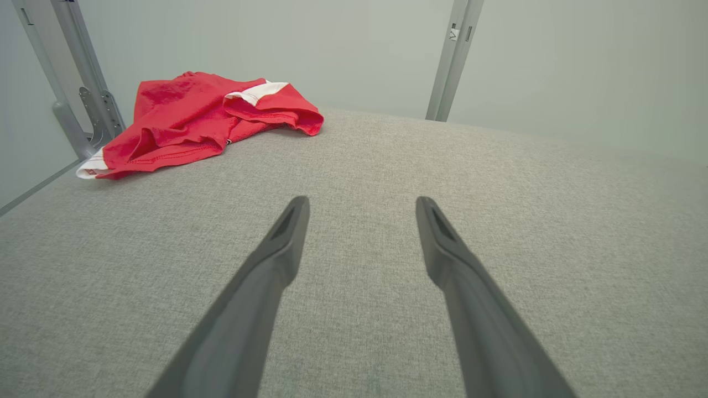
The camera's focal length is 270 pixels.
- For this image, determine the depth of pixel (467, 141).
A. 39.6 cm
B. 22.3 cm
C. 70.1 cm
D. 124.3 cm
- A. 39.6 cm
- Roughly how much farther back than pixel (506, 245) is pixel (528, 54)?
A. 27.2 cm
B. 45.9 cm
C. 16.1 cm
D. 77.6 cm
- B. 45.9 cm
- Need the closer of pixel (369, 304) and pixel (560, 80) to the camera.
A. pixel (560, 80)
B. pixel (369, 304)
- B. pixel (369, 304)
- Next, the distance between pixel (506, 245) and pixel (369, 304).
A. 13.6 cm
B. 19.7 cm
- A. 13.6 cm
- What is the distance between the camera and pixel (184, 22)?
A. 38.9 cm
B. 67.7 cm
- B. 67.7 cm
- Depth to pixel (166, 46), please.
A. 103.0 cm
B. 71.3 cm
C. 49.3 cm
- B. 71.3 cm
